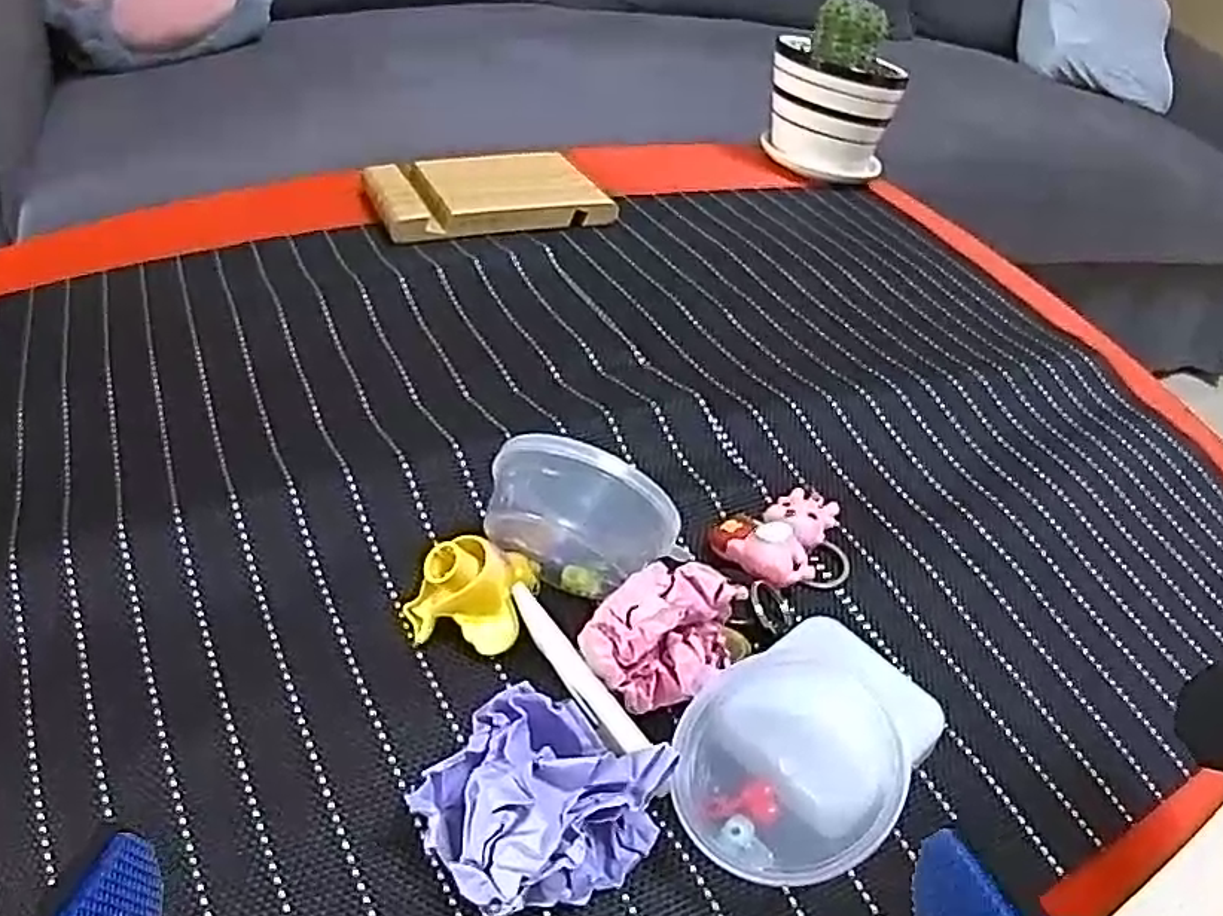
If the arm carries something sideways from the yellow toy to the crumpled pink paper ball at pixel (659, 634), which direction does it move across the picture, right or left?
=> right
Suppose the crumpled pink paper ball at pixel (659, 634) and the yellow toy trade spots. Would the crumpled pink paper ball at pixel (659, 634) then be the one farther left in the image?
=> yes
